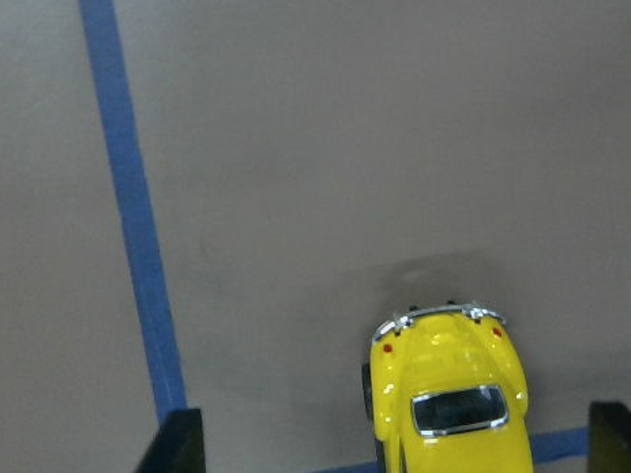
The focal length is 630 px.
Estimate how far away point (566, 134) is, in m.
0.20
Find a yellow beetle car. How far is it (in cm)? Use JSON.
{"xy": [443, 374], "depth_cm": 18.2}
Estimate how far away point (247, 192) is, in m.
0.20
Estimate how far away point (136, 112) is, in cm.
19.4
